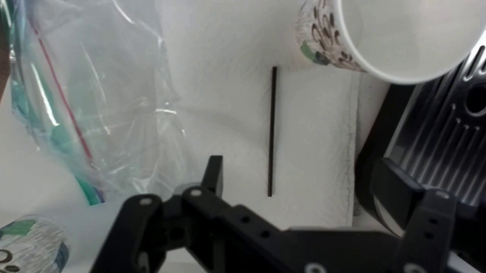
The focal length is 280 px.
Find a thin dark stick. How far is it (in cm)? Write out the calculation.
Pixel: (274, 69)
Opposite edges: (270, 196), (274, 67)
Apparent span = √((274 − 270)² + (196 − 67)²) = 129 px
Real span ≈ 12.3 cm
Distance from the camera = focal length × real span ÷ apparent span = 280 × 12.3 ÷ 129 = 26.7 cm
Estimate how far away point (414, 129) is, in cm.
23.6
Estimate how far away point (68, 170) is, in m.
0.25
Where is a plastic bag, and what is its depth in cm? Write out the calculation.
Pixel: (95, 97)
Opposite edges: (12, 104), (176, 94)
Apparent span = √((176 − 12)² + (104 − 94)²) = 164 px
Real span ≈ 13.2 cm
Distance from the camera = focal length × real span ÷ apparent span = 280 × 13.2 ÷ 164 = 22.5 cm
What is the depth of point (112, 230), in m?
0.09
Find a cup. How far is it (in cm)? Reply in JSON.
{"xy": [400, 40], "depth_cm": 19.4}
